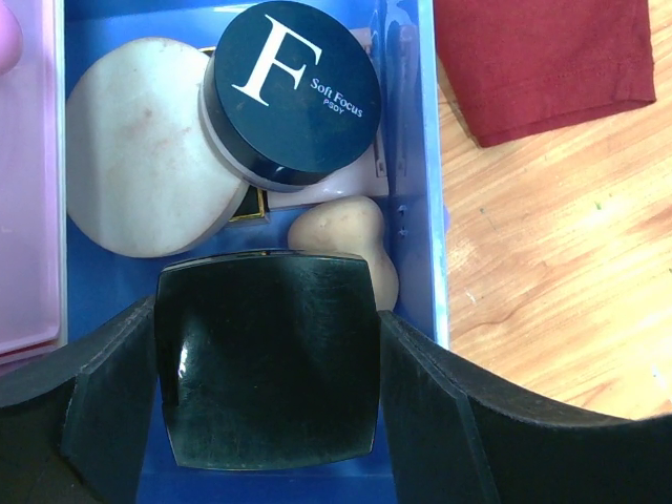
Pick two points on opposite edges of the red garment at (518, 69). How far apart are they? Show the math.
Physical span ≈ 11.7 cm
Opposite edges: (447, 74), (652, 60)
Span in pixels = √((652 − 447)² + (74 − 60)²) = 205 px
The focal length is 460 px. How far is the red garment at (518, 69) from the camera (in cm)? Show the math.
Distance = focal length × physical span ÷ span in pixels = 460 × 11.7 ÷ 205 = 26.3 cm
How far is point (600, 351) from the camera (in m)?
0.263
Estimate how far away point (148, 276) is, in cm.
21.0
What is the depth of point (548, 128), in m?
0.269
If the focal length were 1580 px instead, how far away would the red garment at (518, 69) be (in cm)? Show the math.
Distance = focal length × physical span ÷ span in pixels = 1580 × 11.7 ÷ 205 = 90.2 cm
